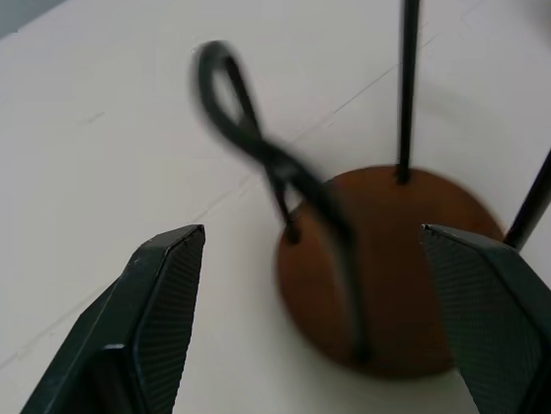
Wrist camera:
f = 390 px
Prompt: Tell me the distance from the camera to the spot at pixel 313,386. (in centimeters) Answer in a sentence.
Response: In this image, the depth of the spot at pixel 313,386 is roughly 16.7 cm.

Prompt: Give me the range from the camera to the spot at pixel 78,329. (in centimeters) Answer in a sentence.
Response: By my estimate, the spot at pixel 78,329 is 6.2 cm from the camera.

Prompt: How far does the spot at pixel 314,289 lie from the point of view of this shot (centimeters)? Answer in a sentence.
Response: The spot at pixel 314,289 has a depth from the camera of 18.6 cm.

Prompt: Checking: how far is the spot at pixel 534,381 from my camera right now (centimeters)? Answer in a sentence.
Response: In this image, the depth of the spot at pixel 534,381 is roughly 6.1 cm.

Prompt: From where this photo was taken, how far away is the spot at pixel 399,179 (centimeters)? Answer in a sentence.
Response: The z-distance from the camera to the spot at pixel 399,179 is 20.7 cm.

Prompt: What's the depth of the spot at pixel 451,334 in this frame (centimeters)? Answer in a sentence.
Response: The spot at pixel 451,334 is at a depth of 8.9 cm.

